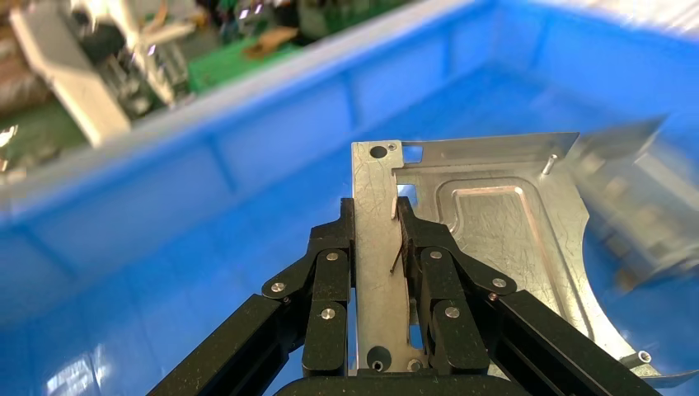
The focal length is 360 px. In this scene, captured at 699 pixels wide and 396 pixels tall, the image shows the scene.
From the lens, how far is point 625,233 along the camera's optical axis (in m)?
0.216

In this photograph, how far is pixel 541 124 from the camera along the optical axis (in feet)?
1.021

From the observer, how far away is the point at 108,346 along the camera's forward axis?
221mm

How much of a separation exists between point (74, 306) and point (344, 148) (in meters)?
0.231

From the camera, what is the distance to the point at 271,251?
0.256 m

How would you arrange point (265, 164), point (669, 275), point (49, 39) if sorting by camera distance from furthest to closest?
point (49, 39), point (265, 164), point (669, 275)

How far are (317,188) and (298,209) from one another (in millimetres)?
25

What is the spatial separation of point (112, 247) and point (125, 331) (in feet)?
0.194

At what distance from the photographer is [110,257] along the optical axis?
0.250m

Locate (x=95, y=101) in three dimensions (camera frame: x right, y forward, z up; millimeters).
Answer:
(-725, 1009, 288)

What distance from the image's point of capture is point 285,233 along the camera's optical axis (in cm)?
26.5

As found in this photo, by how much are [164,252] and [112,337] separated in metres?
0.064

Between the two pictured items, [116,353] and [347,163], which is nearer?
[116,353]

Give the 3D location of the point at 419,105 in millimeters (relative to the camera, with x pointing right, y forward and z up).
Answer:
(67, 346, 94)

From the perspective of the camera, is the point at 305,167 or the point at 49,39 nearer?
the point at 305,167

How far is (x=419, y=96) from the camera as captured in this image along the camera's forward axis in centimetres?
34.6

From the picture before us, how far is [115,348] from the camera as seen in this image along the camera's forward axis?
0.220 m

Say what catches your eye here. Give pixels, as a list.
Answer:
- blue tray (248, 140)
- silvery bracket (494, 239)
